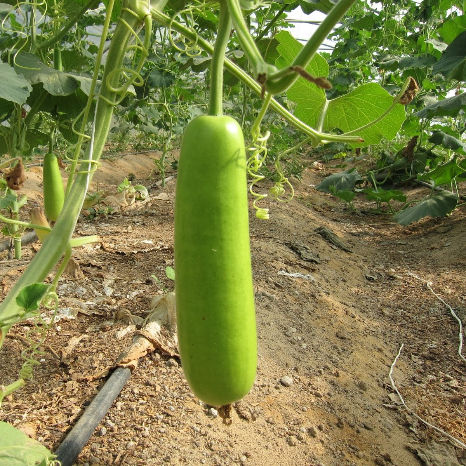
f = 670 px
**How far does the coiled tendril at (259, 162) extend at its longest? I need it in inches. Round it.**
5 inches

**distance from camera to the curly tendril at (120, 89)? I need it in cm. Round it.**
66 centimetres

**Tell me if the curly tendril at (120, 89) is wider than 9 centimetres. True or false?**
False

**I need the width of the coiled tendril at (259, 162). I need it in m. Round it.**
0.04 metres

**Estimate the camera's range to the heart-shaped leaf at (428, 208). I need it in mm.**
2152 millimetres

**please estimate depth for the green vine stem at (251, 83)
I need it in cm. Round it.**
69 centimetres

